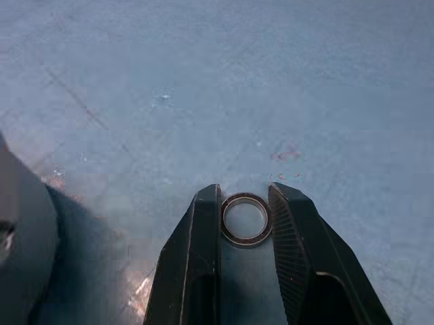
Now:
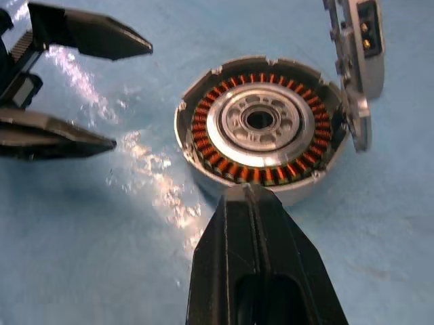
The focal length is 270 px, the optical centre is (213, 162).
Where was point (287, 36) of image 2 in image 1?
[43, 67]
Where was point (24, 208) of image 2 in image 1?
out of view
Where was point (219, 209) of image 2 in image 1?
on the gripper
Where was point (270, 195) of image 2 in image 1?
on the gripper
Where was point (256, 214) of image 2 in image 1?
on the gripper
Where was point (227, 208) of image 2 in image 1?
on the gripper
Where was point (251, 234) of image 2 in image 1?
on the gripper
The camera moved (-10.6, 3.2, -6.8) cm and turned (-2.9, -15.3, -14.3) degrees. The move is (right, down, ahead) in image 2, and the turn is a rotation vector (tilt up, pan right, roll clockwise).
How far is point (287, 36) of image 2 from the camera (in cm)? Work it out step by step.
Match in image 1: (43, 67)
Lens distortion: small
Without the rotation = (43, 67) rotated by (2.9, 15.3, 14.3) degrees = (154, 35)
Parallax in x = 154 − 287 = -133 px
Pixels from centre = 154 − 213 = -59 px
Depth = (focal length × move right − pixels from centre × move ahead) / parallax = (270 × (-10.6) − (-59) × (-6.8)) / (-133) = (-2862 − 401.2) / (-133) = -3263.2 / (-133) = 24.5 cm
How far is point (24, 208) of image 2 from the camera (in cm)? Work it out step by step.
Match in image 1: out of view, so can't triangulate
Depth by eye ≈ 17.9 cm
